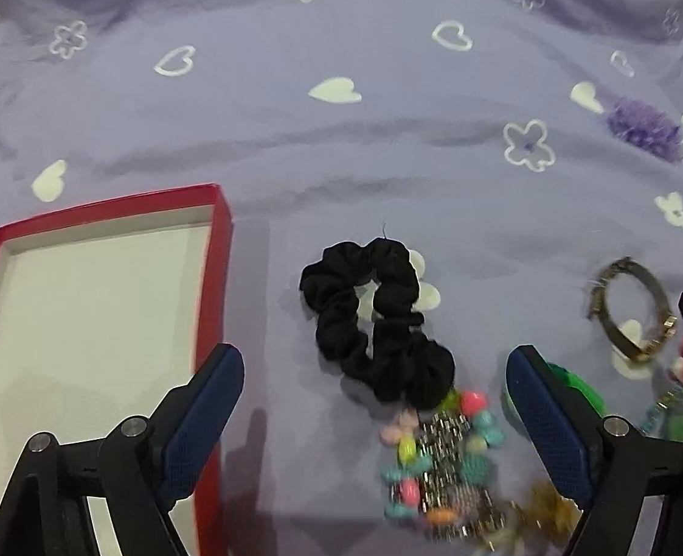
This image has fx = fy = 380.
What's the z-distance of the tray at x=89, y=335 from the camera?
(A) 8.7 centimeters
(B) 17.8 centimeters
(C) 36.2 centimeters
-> (B)
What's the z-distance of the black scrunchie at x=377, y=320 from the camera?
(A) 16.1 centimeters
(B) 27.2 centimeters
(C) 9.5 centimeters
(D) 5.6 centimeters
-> (A)
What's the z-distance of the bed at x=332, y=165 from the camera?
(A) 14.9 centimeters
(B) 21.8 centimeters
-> (B)
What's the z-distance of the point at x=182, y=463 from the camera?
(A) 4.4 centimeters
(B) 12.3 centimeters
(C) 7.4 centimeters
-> (C)
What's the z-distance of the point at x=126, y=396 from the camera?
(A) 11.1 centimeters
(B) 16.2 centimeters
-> (B)
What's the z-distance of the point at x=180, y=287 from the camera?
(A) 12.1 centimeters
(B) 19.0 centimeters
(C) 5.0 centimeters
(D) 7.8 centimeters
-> (B)
